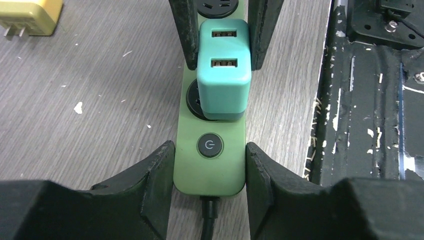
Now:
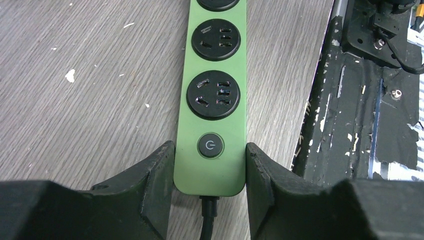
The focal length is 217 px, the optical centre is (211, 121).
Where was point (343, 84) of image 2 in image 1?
[354, 76]
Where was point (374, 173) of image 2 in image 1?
[407, 171]
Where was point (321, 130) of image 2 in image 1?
[335, 129]
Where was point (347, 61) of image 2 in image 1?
[357, 51]
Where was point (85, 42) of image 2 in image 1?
[89, 75]
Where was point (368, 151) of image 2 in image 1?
[396, 145]
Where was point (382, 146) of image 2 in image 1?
[413, 138]
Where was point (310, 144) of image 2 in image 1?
[323, 146]
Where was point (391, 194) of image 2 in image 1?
on the gripper
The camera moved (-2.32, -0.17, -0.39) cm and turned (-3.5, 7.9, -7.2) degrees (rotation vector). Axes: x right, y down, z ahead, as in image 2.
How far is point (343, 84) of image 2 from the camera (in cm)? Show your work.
In image 1: (354, 76)
Lens distortion: small
Without the rotation = (354, 76) rotated by (3.5, -7.9, 7.2) degrees = (321, 81)
Parallax in x = 321 - 343 = -22 px
Pixels from centre = 321 - 211 = 110 px
Depth = (focal length × move right - pixels from centre × move ahead) / parallax = (217 × (-2.32) - 110 × (-0.39)) / (-22) = (-503.44 - (-42.9)) / (-22) = -460.54 / (-22) = 20.9 cm
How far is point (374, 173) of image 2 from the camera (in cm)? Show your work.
In image 1: (407, 171)
Lens distortion: small
Without the rotation = (407, 171) rotated by (3.5, -7.9, 7.2) degrees = (350, 173)
Parallax in x = 350 - 374 = -24 px
Pixels from centre = 350 - 211 = 139 px
Depth = (focal length × move right - pixels from centre × move ahead) / parallax = (217 × (-2.32) - 139 × (-0.39)) / (-24) = (-503.44 - (-54.21)) / (-24) = -449.23 / (-24) = 18.7 cm
